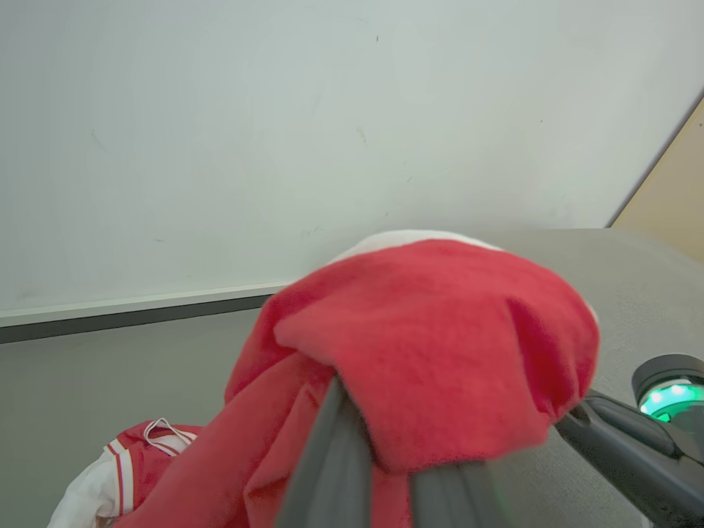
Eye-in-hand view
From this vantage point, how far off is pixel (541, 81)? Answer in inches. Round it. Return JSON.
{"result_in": 34}
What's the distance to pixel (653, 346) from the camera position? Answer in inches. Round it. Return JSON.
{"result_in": 19}
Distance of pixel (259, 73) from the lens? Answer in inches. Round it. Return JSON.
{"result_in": 23}
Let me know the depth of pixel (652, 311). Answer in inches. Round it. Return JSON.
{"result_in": 23}
